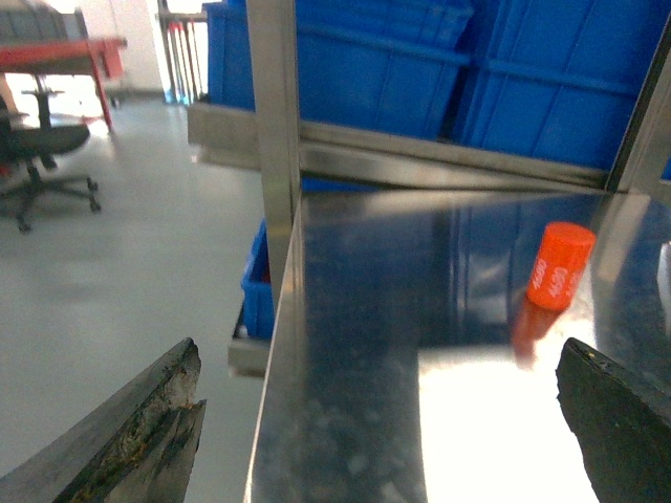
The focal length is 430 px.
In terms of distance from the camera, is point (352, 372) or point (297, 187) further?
point (297, 187)

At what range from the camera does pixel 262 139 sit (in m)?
0.678

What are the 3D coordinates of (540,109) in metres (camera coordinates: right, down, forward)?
(0.354, -0.271, 0.753)

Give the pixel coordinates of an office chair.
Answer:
[41, 152]

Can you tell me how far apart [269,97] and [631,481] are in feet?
2.153

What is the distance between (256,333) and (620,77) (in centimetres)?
90.2

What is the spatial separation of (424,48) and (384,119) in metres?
0.141

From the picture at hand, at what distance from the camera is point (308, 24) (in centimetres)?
70.9

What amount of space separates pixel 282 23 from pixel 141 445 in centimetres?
63.0

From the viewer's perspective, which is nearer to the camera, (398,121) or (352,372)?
(352,372)

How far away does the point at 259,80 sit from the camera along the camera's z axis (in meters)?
0.627

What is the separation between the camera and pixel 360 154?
723mm

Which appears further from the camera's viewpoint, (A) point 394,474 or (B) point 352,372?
(B) point 352,372

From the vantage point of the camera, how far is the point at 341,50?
74.5 centimetres

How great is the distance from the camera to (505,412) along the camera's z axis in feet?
1.103

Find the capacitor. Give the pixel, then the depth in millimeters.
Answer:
(561, 265), 425 millimeters

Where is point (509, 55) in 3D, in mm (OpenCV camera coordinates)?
(279, -346, 706)

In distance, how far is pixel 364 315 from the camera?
44.0 centimetres

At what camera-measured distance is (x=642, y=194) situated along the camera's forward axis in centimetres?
74.9
